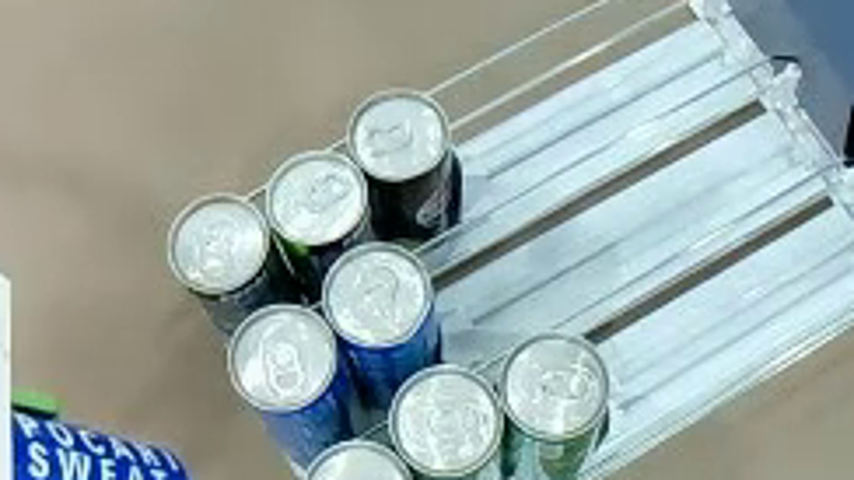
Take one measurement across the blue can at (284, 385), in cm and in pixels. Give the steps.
Real size ≈ 4.4 cm
Edge pixels: (256, 404), (334, 352)
Apparent size = √((334 − 256)² + (404 − 352)²) = 94 px
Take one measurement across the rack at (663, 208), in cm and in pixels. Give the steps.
Real size ≈ 26.1 cm
Edge pixels: (435, 88), (656, 445)
Apparent size = √((656 − 435)² + (445 − 88)²) = 420 px
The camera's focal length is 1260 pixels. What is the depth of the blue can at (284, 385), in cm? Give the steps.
Distance = focal length × real size / apparent size = 1260 × 4.4 / 94 = 59.0 cm
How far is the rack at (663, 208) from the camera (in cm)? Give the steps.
Distance = focal length × real size / apparent size = 1260 × 26.1 / 420 = 78.3 cm
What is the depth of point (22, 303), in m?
0.718
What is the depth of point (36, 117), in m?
0.757
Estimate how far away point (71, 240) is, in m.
0.733
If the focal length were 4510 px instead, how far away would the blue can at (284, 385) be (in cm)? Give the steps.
Distance = focal length × real size / apparent size = 4510 × 4.4 / 94 = 211.1 cm
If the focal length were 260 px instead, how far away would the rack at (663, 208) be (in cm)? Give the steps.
Distance = focal length × real size / apparent size = 260 × 26.1 / 420 = 16.2 cm
